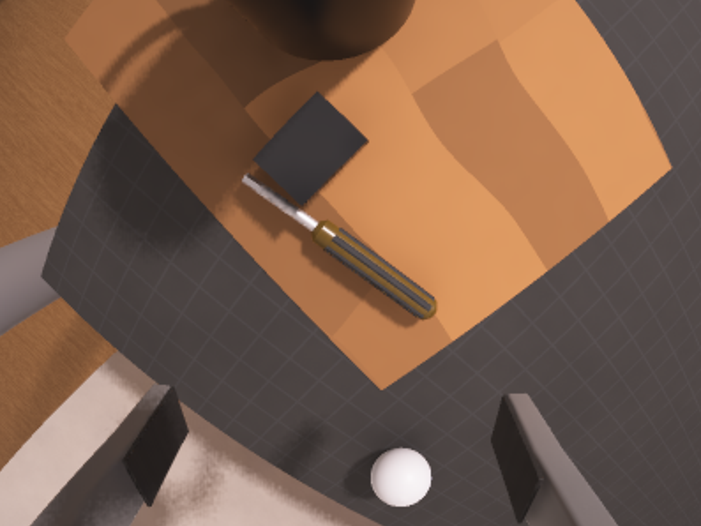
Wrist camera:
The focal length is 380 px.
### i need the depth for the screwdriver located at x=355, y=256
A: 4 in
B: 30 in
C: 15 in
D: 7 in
D

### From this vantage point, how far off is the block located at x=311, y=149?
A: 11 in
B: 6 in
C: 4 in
B

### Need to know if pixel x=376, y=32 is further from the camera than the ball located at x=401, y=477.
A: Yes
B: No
B

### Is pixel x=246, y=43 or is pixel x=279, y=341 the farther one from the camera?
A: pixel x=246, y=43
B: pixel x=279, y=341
B

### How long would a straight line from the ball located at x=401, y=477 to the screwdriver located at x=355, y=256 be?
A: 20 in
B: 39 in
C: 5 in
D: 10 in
C

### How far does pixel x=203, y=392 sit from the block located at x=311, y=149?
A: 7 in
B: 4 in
A

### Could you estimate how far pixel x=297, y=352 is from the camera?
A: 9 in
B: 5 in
A

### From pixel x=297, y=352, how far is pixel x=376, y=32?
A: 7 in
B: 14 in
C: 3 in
A

